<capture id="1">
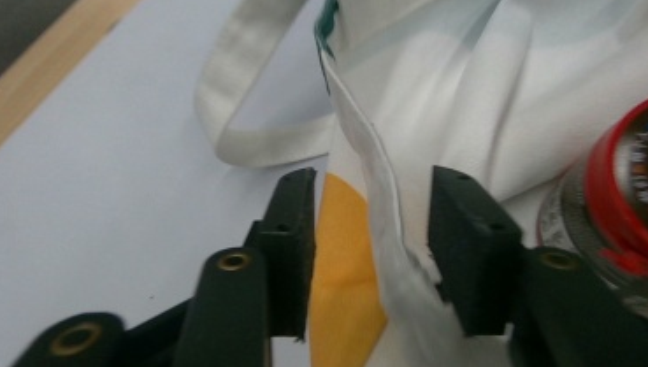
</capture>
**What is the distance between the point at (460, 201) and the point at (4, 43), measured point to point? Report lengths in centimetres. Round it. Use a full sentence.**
Measured in 3D, the distance from the point at (460, 201) to the point at (4, 43) is 171 centimeters.

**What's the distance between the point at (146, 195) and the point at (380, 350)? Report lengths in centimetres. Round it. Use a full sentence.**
Taking depth into account, the point at (146, 195) and the point at (380, 350) are 17 centimeters apart.

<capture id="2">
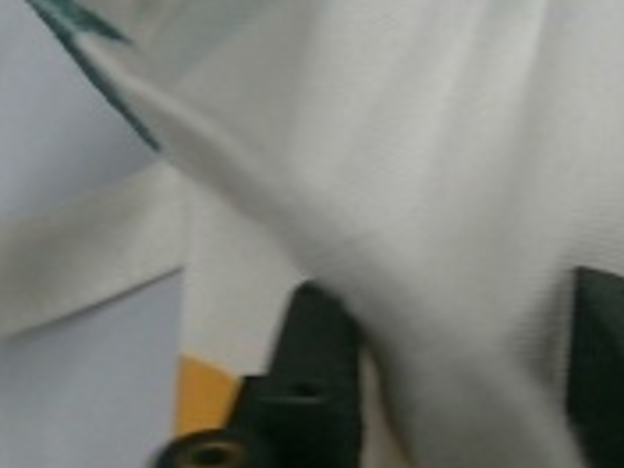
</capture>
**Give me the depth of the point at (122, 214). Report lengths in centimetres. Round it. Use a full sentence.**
The point at (122, 214) is at a depth of 17 centimeters.

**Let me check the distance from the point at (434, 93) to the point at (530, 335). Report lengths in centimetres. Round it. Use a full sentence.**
The distance of the point at (434, 93) from the point at (530, 335) is about 6 centimeters.

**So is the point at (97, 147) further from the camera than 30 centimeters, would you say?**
no

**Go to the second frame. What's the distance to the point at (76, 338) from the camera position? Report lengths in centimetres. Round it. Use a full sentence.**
Along the camera's viewing axis, the point at (76, 338) is 17 centimeters out.

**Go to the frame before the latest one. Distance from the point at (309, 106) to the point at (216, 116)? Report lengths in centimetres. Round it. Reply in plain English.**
Straight-line distance, the point at (216, 116) to the point at (309, 106): 7 centimeters.

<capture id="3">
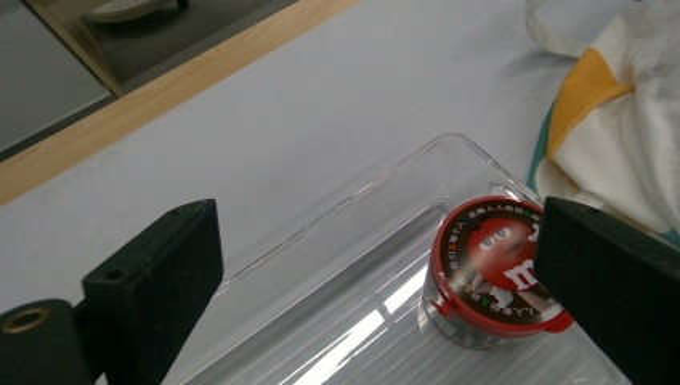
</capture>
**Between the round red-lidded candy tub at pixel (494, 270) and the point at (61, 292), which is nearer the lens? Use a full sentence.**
Looking at the point at (61, 292) and the round red-lidded candy tub at pixel (494, 270), the camera sits closer to the round red-lidded candy tub at pixel (494, 270).

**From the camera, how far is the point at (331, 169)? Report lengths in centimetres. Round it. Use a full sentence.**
The point at (331, 169) has a depth from the camera of 29 centimeters.

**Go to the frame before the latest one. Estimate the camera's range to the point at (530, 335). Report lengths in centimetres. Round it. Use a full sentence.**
The distance between the lens and the point at (530, 335) is 11 centimeters.

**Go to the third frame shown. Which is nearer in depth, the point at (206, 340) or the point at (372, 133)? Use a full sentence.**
Of the point at (206, 340) and the point at (372, 133), the lower depth value goes to the point at (206, 340).

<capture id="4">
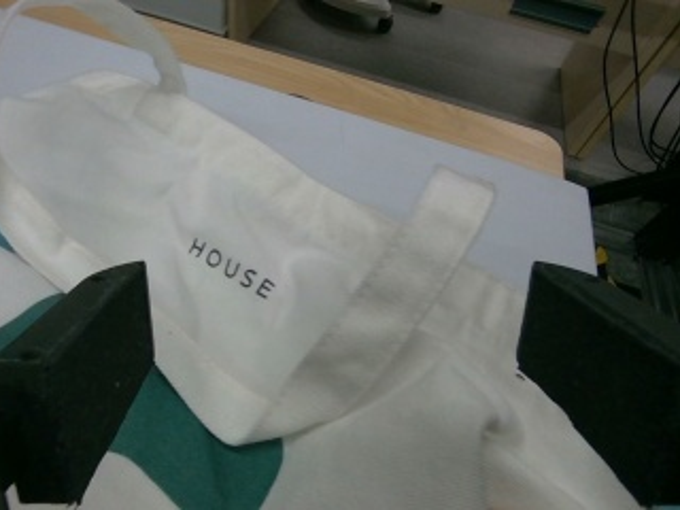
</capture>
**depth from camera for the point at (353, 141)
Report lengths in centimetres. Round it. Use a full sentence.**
The point at (353, 141) sits 37 centimeters from the camera.

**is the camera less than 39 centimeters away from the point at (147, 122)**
yes

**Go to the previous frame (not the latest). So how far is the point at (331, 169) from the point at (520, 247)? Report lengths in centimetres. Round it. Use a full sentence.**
The estimated distance from the point at (520, 247) to the point at (331, 169) is 17 centimeters.

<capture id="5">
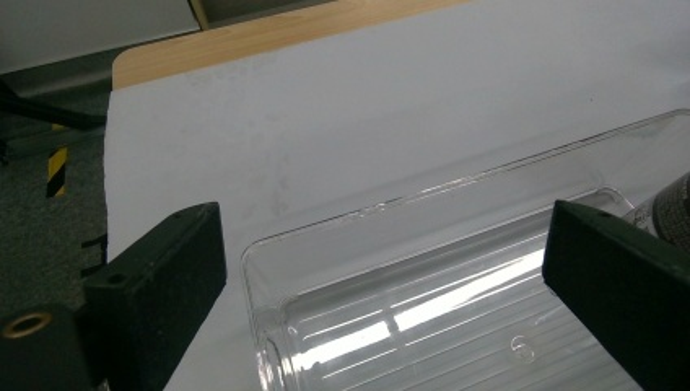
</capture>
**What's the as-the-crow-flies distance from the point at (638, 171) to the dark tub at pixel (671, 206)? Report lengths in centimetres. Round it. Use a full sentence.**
The direct distance between the point at (638, 171) and the dark tub at pixel (671, 206) works out to 12 centimeters.

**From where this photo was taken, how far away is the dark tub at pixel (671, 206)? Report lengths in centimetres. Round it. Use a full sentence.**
Seen from the camera, the dark tub at pixel (671, 206) lies at a depth of 17 centimeters.

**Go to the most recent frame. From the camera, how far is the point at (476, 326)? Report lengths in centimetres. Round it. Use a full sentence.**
The estimated depth of the point at (476, 326) from the camera is 21 centimeters.

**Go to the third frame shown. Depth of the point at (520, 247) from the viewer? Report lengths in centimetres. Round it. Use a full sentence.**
The point at (520, 247) is at a depth of 16 centimeters.

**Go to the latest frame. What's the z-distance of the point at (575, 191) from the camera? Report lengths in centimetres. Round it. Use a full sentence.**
The point at (575, 191) sits 26 centimeters from the camera.

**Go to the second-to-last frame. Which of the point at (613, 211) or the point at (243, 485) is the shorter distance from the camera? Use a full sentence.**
Between the point at (613, 211) and the point at (243, 485), the one more in the foreground is the point at (243, 485).

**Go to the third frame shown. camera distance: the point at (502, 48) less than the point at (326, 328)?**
no

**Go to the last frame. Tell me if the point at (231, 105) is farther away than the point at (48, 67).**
no

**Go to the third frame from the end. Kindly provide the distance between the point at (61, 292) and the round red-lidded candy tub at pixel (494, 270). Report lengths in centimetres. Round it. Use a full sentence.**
A straight line from the point at (61, 292) to the round red-lidded candy tub at pixel (494, 270) would be 31 centimeters long.

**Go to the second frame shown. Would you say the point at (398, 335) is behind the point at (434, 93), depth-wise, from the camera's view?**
no

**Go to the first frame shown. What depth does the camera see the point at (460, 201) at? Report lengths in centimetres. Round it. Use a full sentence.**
The image puts the point at (460, 201) at a depth of 9 centimeters.

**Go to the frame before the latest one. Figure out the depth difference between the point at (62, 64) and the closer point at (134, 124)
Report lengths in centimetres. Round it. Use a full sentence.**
The additional distance from the camera to the point at (62, 64), beyond the point at (134, 124), is 10 centimeters.

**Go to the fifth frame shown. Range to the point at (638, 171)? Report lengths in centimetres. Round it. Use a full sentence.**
The z-distance from the camera to the point at (638, 171) is 27 centimeters.

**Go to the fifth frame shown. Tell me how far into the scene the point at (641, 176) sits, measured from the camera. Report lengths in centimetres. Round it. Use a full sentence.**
From where the picture was taken, the point at (641, 176) is about 26 centimeters away.

